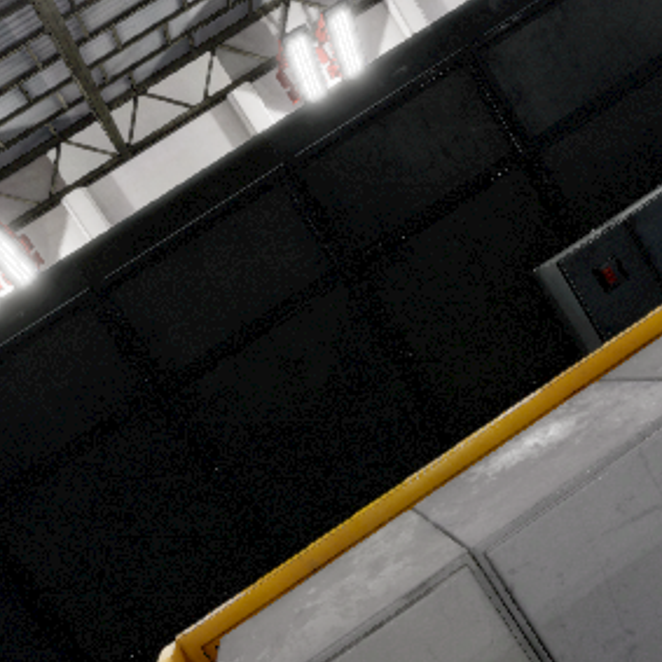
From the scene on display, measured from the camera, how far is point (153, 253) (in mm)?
6757

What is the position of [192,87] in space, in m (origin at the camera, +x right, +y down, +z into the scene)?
(-2.89, -4.97, 16.87)

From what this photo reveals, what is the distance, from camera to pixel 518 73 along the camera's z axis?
24.0ft

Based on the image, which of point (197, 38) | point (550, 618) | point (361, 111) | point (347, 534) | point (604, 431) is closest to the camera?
point (550, 618)

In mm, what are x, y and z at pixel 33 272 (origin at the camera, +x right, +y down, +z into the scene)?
(-6085, -1078, 15879)

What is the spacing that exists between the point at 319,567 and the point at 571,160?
6.01 meters

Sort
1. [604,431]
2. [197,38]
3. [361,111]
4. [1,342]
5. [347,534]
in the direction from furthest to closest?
[197,38]
[361,111]
[1,342]
[347,534]
[604,431]

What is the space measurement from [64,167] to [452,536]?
16230 millimetres

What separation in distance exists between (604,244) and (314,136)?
2702 millimetres

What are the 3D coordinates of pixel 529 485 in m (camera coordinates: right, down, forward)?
(0.49, 0.38, 1.78)

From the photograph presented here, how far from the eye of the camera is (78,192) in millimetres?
16155

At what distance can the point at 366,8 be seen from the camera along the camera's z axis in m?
17.3

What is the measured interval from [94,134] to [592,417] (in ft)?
53.1

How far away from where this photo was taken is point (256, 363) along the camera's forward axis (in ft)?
22.4

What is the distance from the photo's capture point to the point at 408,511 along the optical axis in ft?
7.21

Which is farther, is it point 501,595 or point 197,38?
point 197,38

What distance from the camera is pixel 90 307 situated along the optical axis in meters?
6.71

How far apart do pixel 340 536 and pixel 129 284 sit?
496cm

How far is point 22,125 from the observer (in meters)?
15.2

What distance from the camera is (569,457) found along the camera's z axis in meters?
1.80

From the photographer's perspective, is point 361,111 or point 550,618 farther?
point 361,111

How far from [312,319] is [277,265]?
1.87 ft

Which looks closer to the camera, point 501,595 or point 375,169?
point 501,595
